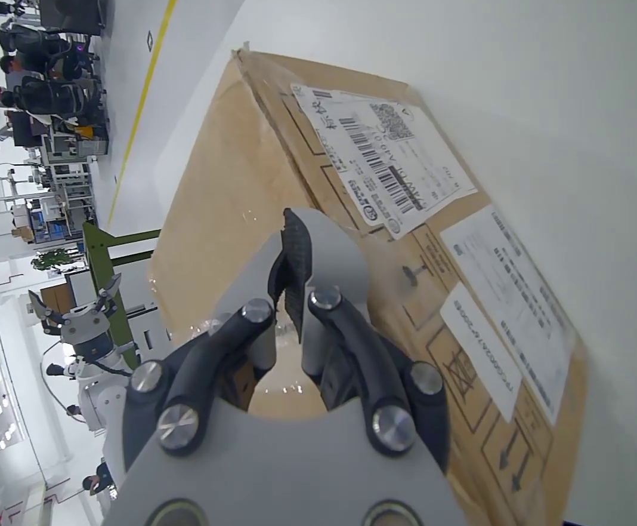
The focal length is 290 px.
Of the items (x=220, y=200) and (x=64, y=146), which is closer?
(x=220, y=200)

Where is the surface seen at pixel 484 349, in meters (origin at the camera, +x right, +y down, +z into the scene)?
(0.070, 0.037, 0.127)

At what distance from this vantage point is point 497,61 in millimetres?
169

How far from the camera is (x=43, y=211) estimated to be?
428.9 cm

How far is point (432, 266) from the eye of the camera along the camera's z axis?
0.130 m

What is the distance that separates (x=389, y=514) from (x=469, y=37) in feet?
0.809

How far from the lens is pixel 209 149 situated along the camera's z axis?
145mm

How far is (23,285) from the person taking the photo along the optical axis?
465.4 centimetres

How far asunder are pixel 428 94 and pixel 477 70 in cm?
3.6

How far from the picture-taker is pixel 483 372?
0.121m

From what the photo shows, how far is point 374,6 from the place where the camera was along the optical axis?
0.205 meters

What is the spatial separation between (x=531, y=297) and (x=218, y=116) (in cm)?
20.5

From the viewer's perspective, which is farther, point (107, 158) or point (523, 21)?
point (107, 158)

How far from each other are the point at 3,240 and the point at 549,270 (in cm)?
669.0

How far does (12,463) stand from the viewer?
162.87 inches

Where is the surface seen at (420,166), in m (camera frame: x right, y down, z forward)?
(0.057, -0.055, 0.160)

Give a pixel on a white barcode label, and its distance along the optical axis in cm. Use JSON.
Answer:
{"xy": [382, 165], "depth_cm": 13.9}

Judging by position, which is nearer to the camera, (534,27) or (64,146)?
(534,27)
